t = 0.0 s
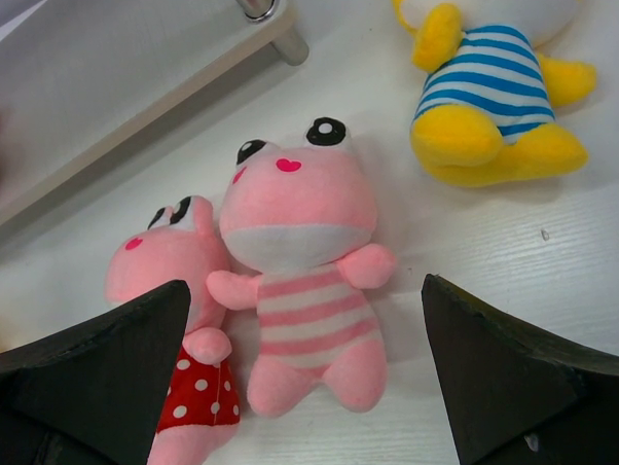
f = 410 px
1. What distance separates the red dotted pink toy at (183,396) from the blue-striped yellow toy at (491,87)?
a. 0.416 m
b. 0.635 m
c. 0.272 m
c.
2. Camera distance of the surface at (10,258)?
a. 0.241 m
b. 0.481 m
b.
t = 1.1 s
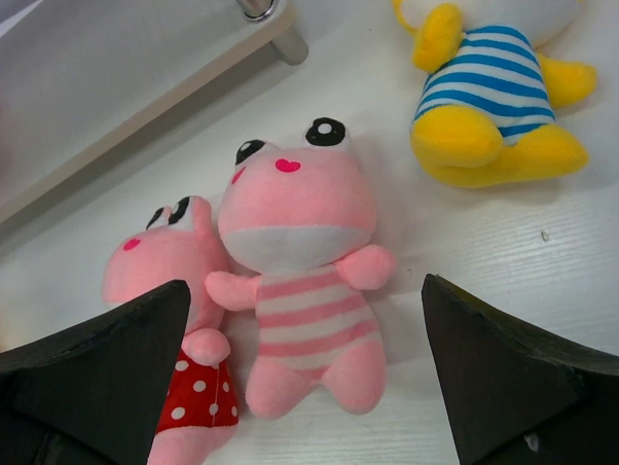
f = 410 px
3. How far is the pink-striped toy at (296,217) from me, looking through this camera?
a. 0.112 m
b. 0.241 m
b.
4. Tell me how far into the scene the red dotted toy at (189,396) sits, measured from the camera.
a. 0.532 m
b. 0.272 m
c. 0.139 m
b.
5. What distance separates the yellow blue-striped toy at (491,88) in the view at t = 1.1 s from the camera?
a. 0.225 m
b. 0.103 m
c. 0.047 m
a.
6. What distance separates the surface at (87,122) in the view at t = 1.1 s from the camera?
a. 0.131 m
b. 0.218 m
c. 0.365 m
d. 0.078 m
c.
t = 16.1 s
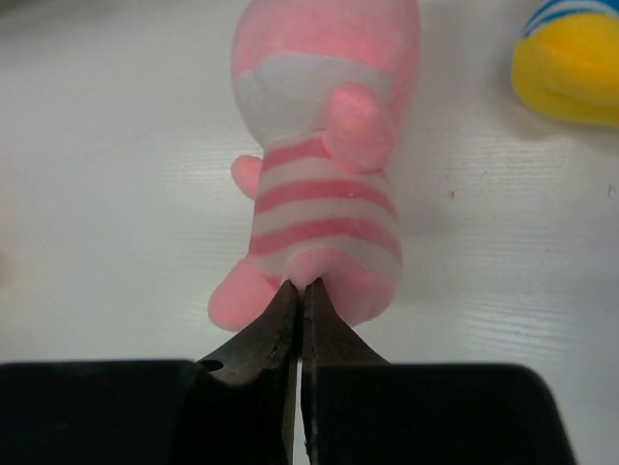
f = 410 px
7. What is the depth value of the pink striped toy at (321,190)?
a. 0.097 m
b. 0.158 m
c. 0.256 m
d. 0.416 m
b.
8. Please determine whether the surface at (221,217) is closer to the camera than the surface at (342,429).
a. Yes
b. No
b.
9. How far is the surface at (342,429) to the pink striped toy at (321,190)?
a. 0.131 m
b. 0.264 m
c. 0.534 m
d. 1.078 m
a.
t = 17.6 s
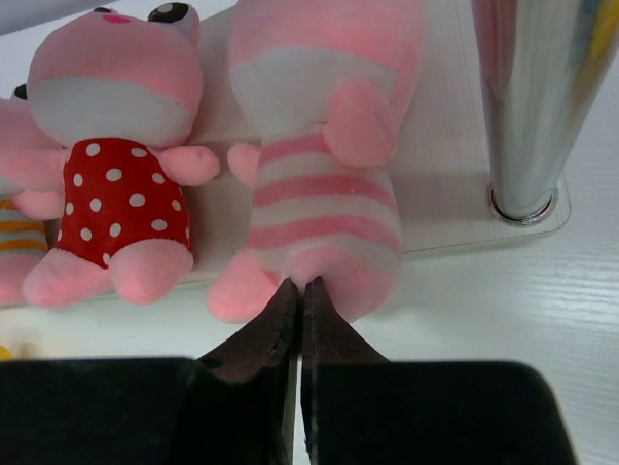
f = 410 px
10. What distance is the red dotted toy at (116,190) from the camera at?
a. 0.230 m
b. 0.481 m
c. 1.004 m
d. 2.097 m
a.
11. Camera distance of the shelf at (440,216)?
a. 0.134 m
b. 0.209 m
b.
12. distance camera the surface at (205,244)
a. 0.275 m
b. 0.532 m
a.
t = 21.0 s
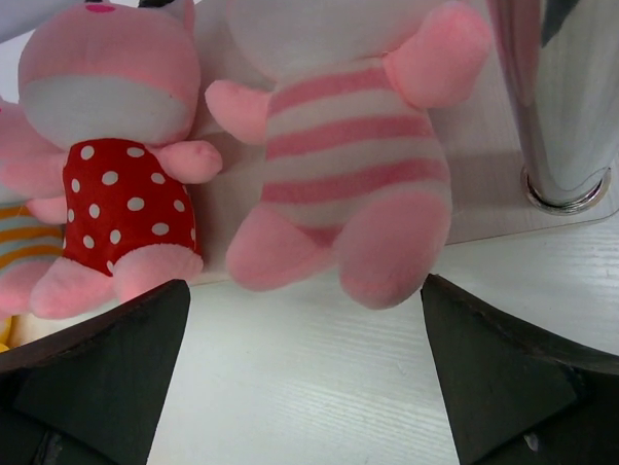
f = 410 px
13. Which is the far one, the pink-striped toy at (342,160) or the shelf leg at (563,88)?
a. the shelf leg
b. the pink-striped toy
b.
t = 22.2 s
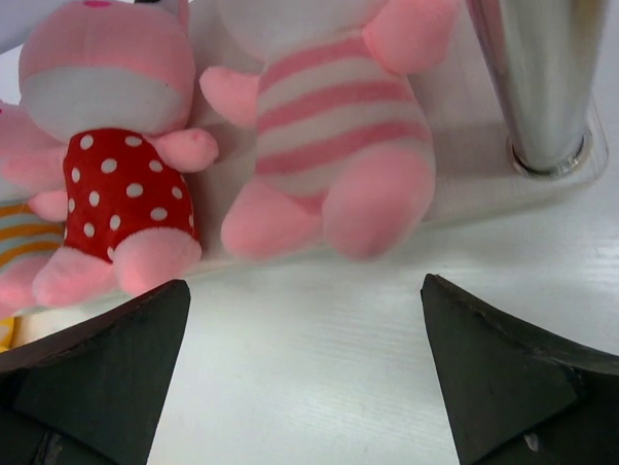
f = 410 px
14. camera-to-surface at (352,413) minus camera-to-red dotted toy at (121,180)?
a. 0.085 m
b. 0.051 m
b.
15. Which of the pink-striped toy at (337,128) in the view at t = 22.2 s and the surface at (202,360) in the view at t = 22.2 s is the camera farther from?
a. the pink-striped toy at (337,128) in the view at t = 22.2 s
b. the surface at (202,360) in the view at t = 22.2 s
b.
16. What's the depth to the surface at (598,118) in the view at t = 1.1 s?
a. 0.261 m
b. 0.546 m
a.
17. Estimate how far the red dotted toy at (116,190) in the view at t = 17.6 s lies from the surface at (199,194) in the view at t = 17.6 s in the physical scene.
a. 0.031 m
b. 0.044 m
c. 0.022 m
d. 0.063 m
d.
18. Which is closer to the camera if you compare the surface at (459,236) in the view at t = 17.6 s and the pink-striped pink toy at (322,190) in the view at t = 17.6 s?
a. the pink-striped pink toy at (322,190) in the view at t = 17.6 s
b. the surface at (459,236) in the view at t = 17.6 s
a.
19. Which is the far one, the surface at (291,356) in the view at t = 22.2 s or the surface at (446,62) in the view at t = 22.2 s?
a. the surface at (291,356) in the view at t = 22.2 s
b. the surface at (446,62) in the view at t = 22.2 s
a.
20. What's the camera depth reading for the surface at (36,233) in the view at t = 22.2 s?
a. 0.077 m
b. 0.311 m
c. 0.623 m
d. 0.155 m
b.
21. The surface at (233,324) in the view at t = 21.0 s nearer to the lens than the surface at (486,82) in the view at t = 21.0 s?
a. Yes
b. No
b.
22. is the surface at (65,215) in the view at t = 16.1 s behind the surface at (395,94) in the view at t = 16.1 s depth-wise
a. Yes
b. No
a.
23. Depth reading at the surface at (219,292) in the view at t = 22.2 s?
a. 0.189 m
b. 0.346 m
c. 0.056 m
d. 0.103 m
b.
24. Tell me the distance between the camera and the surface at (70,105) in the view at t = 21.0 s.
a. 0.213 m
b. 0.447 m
a.
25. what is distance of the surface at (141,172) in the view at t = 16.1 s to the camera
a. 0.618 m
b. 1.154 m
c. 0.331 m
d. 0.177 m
c.
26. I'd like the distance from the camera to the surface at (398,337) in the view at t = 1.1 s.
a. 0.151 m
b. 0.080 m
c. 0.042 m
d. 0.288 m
d.
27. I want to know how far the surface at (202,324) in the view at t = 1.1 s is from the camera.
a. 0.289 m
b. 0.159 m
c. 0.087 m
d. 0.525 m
a.
